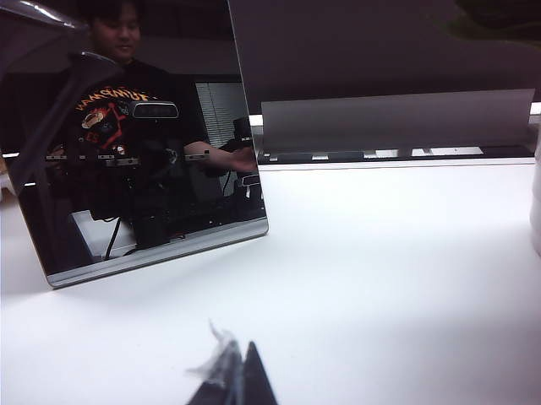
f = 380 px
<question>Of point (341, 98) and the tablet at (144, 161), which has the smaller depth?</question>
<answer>tablet at (144, 161)</answer>
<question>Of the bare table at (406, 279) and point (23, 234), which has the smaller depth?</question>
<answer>bare table at (406, 279)</answer>
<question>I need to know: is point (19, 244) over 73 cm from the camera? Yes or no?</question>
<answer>No</answer>
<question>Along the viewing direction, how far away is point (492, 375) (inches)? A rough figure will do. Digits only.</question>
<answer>9</answer>
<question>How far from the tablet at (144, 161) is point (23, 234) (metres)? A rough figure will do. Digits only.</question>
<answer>0.19</answer>
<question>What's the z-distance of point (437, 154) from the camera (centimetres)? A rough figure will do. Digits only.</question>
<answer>52</answer>
